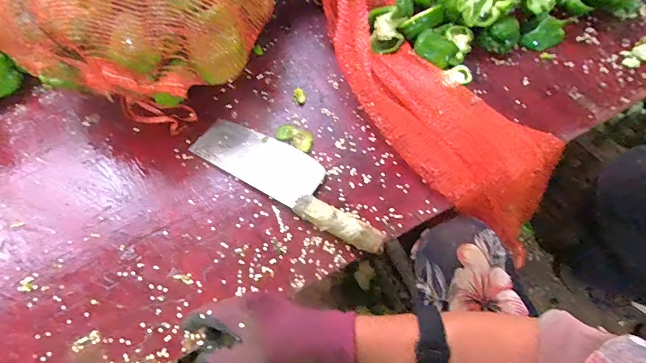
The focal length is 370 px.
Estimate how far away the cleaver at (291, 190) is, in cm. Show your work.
Opposite edges: (207, 130), (386, 239)
Physical size ≈ 31.6 cm
Size in pixels = √((386 − 207)² + (239 − 130)²) = 210 px
Distance = focal length × physical size / size in pixels = 370 × 31.6 / 210 = 55.7 cm
